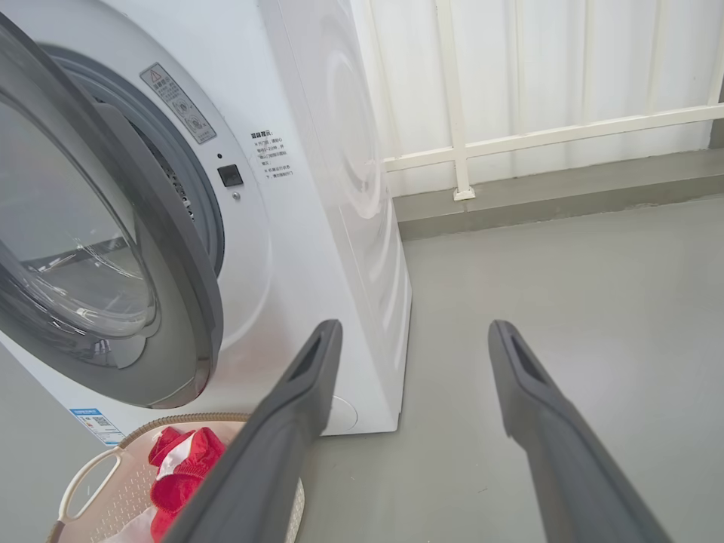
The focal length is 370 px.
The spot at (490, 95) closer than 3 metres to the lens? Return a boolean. True
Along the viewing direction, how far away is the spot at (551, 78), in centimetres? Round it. 118 centimetres.
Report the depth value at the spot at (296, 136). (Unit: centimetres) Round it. 39 centimetres.
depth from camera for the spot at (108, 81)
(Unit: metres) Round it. 0.42 metres.
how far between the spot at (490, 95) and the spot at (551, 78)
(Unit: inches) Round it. 8 inches.
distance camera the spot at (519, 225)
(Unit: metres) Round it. 1.24 metres.
